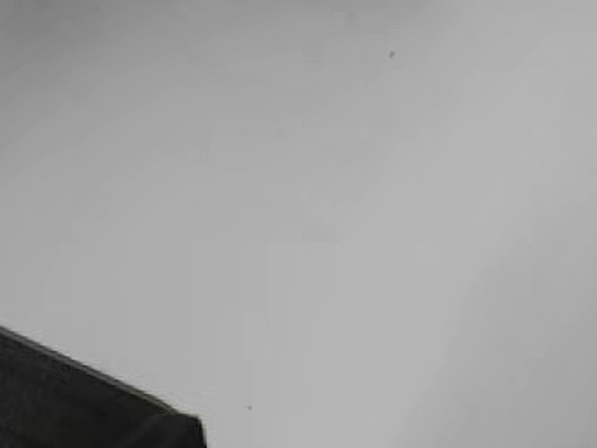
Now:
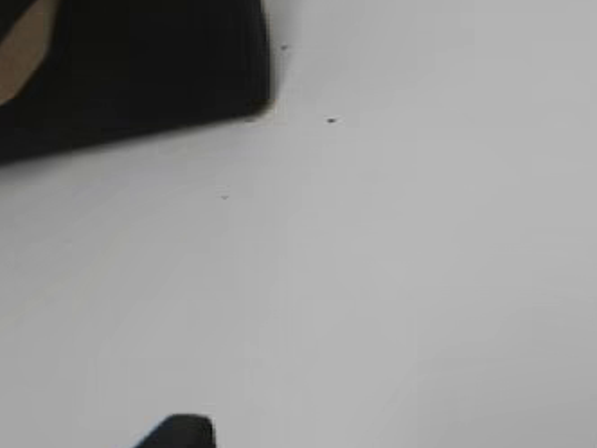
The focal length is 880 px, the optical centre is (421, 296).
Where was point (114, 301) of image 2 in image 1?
[260, 146]
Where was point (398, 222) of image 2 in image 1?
[572, 121]
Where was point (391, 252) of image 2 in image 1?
[556, 155]
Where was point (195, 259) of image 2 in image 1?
[349, 118]
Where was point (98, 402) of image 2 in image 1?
[228, 251]
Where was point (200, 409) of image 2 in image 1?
[327, 283]
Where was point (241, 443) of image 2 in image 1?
[362, 330]
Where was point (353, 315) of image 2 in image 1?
[502, 218]
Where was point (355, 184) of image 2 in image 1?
[534, 66]
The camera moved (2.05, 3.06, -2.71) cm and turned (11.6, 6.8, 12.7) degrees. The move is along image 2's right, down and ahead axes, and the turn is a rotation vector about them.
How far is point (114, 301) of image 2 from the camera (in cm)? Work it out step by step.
In image 1: (260, 146)
Lens distortion: small
Without the rotation = (260, 146) rotated by (-11.6, -6.8, -12.7) degrees = (142, 374)
Parallax in y = 374 - 301 = 73 px
Pixels from centre = 374 - 296 = 78 px
Depth = (focal length * move down - pixels from centre * move ahead) / parallax = (880 * 3.06 - 78 * (-2.71)) / 73 = (2692.8 - (-211.38)) / 73 = 2904.18 / 73 = 39.8 cm
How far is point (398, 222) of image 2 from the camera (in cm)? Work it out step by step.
In image 1: (572, 121)
Lens distortion: small
Without the rotation = (572, 121) rotated by (-11.6, -6.8, -12.7) degrees = (443, 285)
Parallax in y = 285 - 222 = 63 px
Pixels from centre = 285 - 296 = -11 px
Depth = (focal length * move down - pixels from centre * move ahead) / parallax = (880 * 3.06 - (-11) * (-2.71)) / 63 = (2692.8 - 29.81) / 63 = 2662.99 / 63 = 42.3 cm
